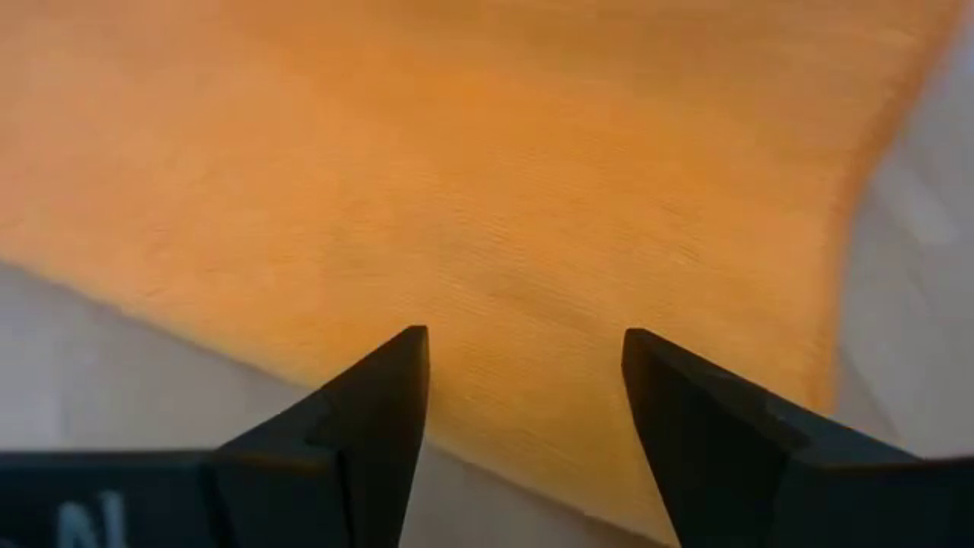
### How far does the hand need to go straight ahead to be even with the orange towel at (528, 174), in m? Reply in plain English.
Moving straight along its axis, the tool tip reaches the level of the orange towel at (528, 174) after 0.049 metres.

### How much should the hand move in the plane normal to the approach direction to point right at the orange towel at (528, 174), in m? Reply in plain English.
The alignment correction needed for the orange towel at (528, 174) in the gripper frame is 0.003 metres to the right and 0.033 metres up.

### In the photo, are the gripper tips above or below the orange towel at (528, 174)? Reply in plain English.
In the photo, the gripper tips are below the orange towel at (528, 174).

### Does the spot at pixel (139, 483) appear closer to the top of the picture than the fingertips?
No.

